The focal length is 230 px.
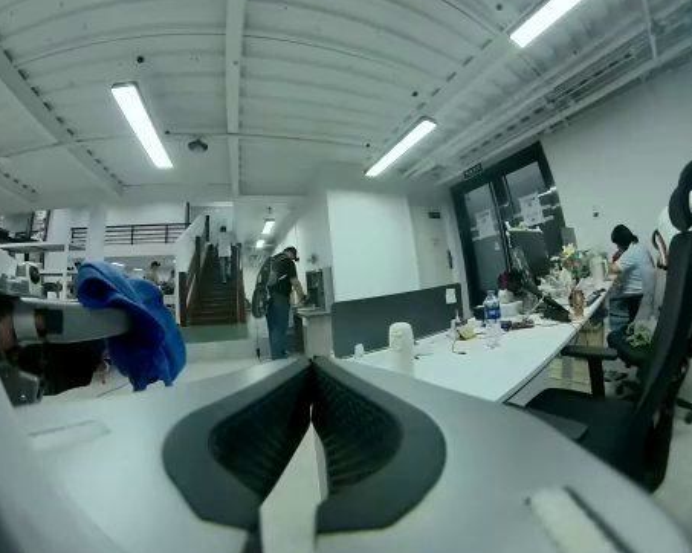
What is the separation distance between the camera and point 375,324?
1.075 meters

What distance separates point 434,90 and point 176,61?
2540 millimetres

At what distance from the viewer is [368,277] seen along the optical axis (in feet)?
11.076

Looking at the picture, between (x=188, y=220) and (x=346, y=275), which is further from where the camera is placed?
(x=188, y=220)

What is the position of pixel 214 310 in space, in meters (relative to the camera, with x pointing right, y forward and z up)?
(-2.464, 3.961, -0.704)

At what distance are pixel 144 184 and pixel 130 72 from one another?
2475mm

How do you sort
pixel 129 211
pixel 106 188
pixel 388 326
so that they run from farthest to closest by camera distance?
pixel 129 211 > pixel 106 188 > pixel 388 326

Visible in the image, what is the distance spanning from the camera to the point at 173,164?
1.991 meters

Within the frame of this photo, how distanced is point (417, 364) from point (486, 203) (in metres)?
4.040

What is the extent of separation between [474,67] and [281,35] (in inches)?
69.37

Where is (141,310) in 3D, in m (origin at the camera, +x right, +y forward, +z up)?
(-0.155, 0.137, -0.031)

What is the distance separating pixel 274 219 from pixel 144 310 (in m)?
4.567

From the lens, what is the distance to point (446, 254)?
13.541 ft

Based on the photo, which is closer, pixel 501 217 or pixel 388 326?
pixel 388 326

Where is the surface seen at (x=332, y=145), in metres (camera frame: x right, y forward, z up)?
(-0.151, 2.861, 1.780)

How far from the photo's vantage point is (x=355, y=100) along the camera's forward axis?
2055 mm

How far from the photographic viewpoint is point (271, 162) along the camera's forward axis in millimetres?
3032

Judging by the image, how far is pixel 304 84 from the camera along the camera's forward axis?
1.737m

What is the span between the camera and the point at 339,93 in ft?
6.368

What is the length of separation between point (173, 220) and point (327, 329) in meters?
3.486

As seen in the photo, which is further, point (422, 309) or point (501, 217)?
point (501, 217)

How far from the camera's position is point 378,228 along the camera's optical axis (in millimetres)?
3503

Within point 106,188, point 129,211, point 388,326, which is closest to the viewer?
point 388,326
